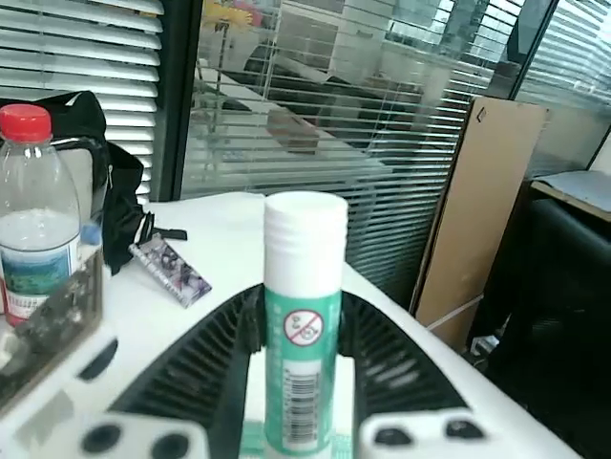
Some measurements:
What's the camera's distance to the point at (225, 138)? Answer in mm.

714 mm

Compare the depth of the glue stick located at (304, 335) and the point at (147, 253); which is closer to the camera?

the glue stick located at (304, 335)

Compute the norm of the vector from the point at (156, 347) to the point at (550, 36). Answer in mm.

1118 mm

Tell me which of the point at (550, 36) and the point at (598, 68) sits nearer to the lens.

the point at (550, 36)

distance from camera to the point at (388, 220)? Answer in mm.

1064 mm

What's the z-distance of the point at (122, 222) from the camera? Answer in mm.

472 mm

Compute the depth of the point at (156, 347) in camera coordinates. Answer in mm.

427 mm

